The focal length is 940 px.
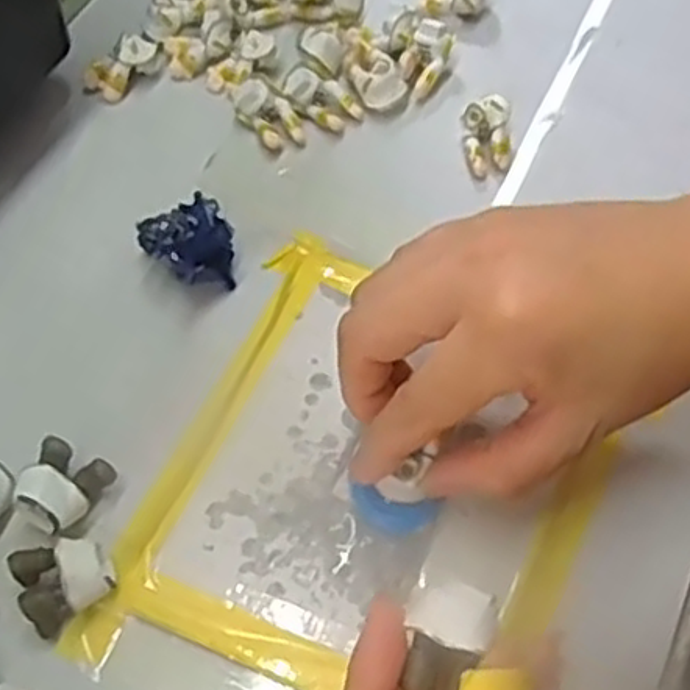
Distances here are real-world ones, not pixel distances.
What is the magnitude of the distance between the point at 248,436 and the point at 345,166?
12.6cm

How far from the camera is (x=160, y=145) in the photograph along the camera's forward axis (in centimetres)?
38.9

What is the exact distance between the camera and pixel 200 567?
0.29 metres

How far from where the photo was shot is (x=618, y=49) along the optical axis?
1.380 ft

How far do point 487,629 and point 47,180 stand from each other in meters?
0.26

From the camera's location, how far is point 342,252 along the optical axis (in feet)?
1.17

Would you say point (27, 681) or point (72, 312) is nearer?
point (27, 681)

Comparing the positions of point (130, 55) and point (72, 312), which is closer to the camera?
point (72, 312)

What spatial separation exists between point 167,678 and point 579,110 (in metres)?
0.28

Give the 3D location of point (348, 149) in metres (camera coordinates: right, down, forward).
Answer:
(0.001, -0.079, 0.388)

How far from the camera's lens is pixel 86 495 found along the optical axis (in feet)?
0.96

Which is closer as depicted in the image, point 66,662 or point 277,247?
point 66,662

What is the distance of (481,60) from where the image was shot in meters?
0.42

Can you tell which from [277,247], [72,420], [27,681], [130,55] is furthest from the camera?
[130,55]

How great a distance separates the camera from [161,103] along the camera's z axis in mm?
401

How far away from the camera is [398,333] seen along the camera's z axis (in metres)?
0.27

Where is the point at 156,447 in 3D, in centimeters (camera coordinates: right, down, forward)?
(-6.4, 3.5, 31.8)

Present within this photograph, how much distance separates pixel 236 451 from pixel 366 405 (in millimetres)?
53

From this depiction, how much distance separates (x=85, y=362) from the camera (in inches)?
13.12

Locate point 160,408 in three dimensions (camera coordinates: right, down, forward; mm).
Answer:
(-64, 22, 325)

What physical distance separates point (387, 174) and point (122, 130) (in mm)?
111

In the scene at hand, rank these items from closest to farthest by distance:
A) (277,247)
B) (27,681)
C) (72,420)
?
(27,681)
(72,420)
(277,247)

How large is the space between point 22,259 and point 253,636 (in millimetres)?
173
